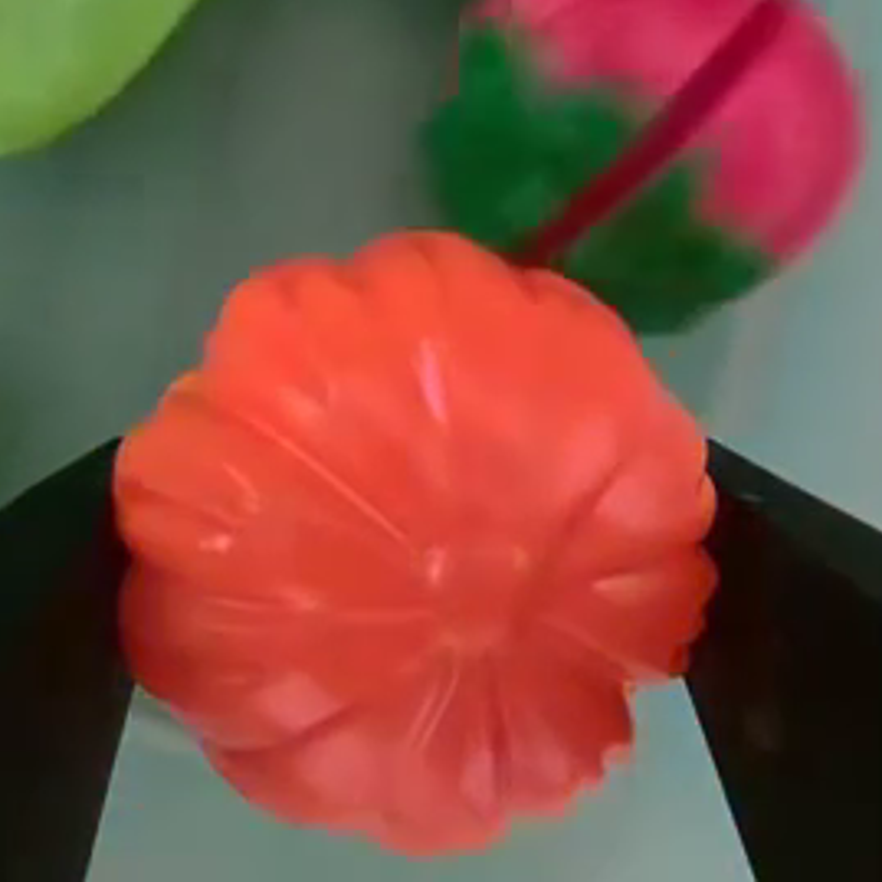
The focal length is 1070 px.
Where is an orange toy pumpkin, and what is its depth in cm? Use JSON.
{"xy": [414, 493], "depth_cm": 8.0}
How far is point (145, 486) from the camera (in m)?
0.08
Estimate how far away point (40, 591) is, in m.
0.07
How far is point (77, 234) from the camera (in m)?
0.14
